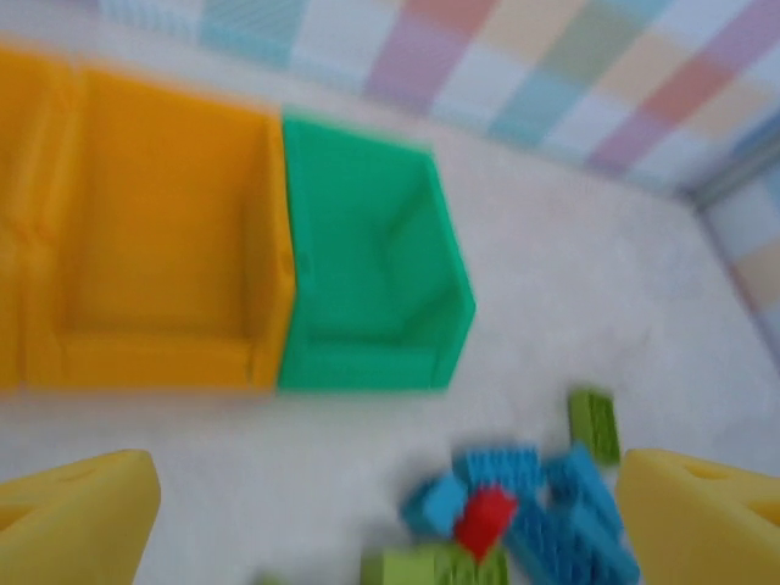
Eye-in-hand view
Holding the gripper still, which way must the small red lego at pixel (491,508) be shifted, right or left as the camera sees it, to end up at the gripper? Left.
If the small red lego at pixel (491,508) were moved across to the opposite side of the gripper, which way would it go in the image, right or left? Left.
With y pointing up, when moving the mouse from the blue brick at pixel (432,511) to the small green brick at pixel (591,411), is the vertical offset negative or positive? Positive.
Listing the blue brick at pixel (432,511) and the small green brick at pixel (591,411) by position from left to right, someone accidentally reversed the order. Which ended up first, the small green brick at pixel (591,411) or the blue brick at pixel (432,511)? The small green brick.
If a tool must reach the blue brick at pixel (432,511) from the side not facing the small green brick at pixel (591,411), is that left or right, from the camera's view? Left.
